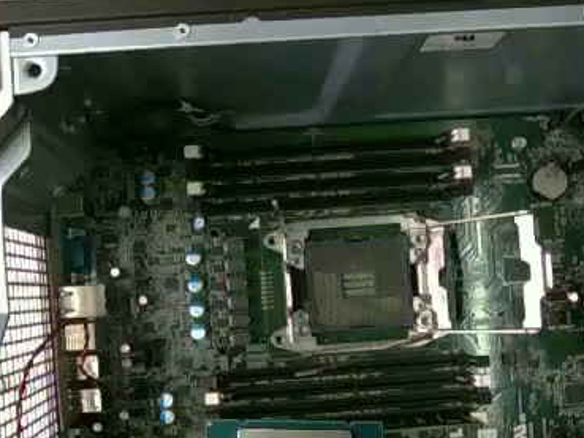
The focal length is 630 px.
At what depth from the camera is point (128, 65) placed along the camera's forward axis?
0.255 meters

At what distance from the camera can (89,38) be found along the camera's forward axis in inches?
8.24

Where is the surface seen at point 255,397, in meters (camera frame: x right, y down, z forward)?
(-0.020, 0.100, 0.342)

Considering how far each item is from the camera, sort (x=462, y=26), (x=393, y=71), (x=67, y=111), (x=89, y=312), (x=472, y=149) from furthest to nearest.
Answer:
(x=472, y=149) > (x=89, y=312) > (x=393, y=71) > (x=67, y=111) > (x=462, y=26)

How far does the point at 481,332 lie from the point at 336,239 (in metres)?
0.098

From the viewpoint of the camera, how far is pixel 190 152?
13.36 inches

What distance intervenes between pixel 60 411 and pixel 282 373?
12.0cm

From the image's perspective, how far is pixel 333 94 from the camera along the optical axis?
308 millimetres

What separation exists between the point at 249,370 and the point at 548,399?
0.173 meters

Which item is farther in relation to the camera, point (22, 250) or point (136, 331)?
point (136, 331)

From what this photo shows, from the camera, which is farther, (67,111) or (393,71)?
(393,71)

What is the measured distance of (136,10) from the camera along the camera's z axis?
0.690ft

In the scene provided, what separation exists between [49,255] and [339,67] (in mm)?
169

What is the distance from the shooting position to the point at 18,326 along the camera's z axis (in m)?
0.259

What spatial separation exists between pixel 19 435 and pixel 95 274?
4.94 inches

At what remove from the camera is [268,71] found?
273mm

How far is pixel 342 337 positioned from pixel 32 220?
0.576 ft

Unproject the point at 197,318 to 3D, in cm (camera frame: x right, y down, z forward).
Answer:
(-5.3, 5.6, 34.6)

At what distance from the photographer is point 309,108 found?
0.328m

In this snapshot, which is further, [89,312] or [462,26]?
[89,312]

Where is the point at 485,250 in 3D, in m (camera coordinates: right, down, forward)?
(0.110, 0.019, 0.365)

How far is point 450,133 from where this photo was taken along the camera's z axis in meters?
0.357

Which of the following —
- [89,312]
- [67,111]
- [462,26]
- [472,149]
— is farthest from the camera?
[472,149]
